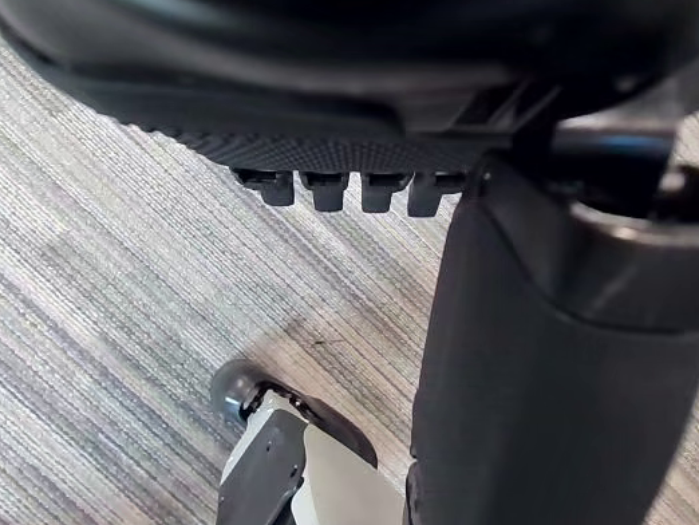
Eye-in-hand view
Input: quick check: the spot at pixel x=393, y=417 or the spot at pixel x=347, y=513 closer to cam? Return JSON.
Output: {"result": "spot at pixel x=347, y=513"}
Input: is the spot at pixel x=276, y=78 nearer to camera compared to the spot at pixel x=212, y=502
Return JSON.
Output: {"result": true}
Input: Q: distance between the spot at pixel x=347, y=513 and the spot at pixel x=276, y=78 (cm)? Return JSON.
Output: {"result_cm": 21.1}
